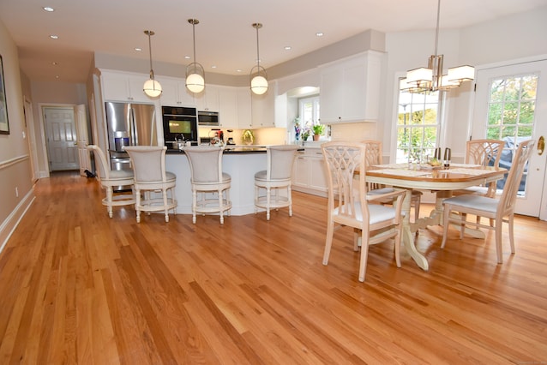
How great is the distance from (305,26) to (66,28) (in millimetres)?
3515

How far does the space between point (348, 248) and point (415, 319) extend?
1.17 meters

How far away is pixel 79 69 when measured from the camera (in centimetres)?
694

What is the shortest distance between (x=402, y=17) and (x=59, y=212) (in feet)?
18.9

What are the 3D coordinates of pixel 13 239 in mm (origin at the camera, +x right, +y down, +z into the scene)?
(-2913, 639, 3227)

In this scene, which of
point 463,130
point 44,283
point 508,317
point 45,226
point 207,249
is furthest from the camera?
point 463,130

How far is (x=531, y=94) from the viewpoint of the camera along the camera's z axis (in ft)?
12.7

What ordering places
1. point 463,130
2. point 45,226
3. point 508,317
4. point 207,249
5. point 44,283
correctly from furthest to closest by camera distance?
1. point 463,130
2. point 45,226
3. point 207,249
4. point 44,283
5. point 508,317

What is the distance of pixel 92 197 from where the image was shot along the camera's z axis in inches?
217

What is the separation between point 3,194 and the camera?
3.34 metres

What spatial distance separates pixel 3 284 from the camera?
7.30 ft

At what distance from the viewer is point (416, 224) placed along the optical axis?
284cm

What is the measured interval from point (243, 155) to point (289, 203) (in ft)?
3.11

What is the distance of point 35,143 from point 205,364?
9501mm

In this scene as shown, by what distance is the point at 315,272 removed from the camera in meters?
2.40

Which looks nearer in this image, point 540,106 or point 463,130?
point 540,106

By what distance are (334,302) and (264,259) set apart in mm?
875

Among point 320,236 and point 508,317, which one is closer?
point 508,317

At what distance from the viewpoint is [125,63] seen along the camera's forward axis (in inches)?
222

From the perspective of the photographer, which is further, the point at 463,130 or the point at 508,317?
the point at 463,130

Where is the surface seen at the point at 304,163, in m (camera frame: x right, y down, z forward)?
(0.64, -0.39, 5.90)

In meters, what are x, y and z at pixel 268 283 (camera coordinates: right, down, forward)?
(-0.04, 0.78, 2.22)

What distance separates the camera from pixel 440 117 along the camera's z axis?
458 cm
